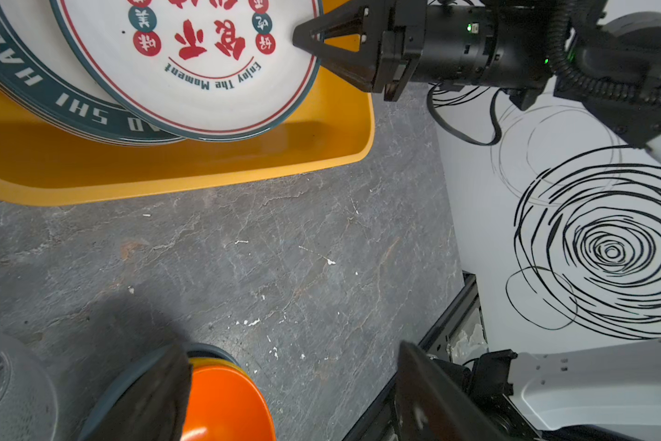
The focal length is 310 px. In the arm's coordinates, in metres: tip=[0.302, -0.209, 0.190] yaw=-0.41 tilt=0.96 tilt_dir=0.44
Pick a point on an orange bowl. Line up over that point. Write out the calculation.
Orange bowl: pixel (228, 424)
Going straight down, the gripper lands at: (115, 294)
Offset right in the picture ≈ 0.064 m
Offset up in the picture ≈ -0.082 m
Picture right, in the arm's axes = (cos(yaw), sin(yaw)) = (cos(-0.41), sin(-0.41)) = (0.917, -0.399)
Picture up, in the arm's axes = (-sin(yaw), cos(yaw)) = (0.399, 0.917)
Move = offset right × picture right + offset up × picture up = 0.064 × (0.917, -0.399) + (-0.082) × (0.399, 0.917) = (0.026, -0.101) m
Goal = tip + move = (0.302, -0.209) + (0.026, -0.101) = (0.328, -0.310) m
Distance to move = √(0.026² + (-0.101)²) = 0.104 m
Lined up before the move (within 0.02 m)? 0.104 ≥ 0.02, so no
